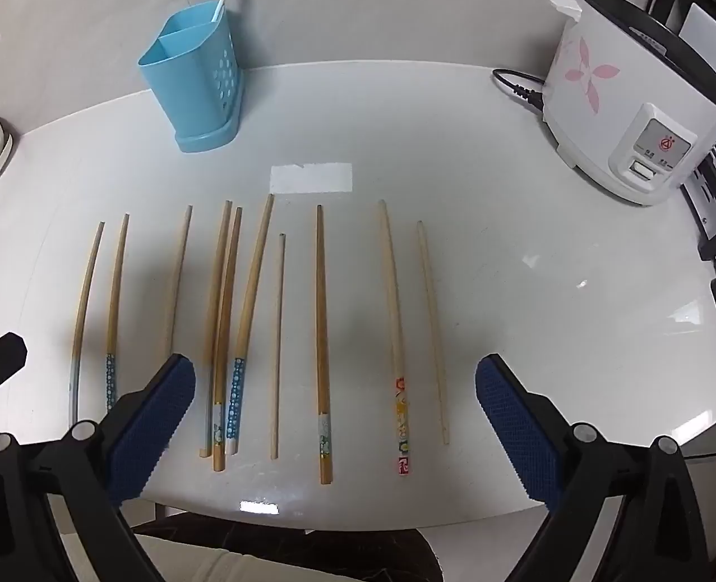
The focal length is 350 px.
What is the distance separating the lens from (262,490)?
0.221 m

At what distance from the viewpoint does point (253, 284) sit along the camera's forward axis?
28.5cm

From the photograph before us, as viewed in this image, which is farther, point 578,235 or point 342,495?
point 578,235

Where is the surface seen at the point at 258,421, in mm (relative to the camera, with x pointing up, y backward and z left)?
(-100, -243, 74)

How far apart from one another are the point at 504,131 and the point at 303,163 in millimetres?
244

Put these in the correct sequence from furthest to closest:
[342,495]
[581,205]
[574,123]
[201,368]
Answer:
[581,205]
[574,123]
[201,368]
[342,495]

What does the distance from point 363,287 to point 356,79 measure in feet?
0.953

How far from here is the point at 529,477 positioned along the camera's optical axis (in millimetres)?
73

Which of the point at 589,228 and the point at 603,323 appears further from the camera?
the point at 589,228

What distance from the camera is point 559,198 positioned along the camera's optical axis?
0.323m

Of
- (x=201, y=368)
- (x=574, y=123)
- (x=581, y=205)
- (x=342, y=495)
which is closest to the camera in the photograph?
(x=342, y=495)

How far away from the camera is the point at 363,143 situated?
0.348m

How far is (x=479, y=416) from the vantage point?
245 millimetres

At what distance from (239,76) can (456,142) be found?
292mm

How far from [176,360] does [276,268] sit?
0.201 metres

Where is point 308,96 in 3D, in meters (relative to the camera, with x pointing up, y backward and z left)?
(0.241, -0.379, 0.059)

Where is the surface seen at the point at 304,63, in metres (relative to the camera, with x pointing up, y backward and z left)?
(0.319, -0.408, 0.072)

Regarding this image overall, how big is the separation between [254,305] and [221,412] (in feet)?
0.304

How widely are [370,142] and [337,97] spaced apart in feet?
0.298

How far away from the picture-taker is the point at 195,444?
23.2 centimetres

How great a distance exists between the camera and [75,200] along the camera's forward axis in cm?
32.8

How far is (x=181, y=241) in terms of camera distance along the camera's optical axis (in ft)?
0.994

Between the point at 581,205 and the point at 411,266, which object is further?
the point at 581,205
